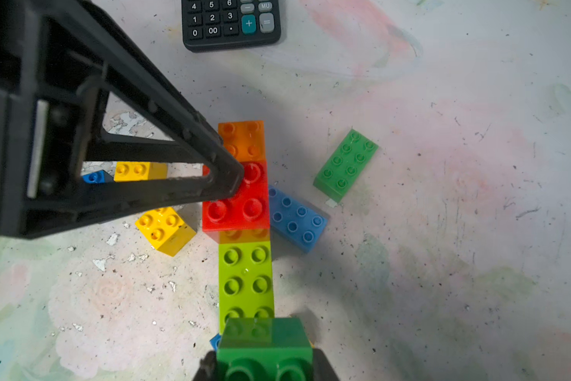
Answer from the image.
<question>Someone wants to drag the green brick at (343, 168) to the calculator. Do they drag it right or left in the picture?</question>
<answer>left</answer>
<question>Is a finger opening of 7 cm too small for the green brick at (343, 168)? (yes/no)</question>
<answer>no</answer>
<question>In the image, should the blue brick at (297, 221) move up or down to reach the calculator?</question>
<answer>up</answer>
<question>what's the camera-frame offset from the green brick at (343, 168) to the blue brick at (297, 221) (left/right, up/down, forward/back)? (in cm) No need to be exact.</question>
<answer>left: 5 cm, then down: 5 cm, then back: 1 cm</answer>
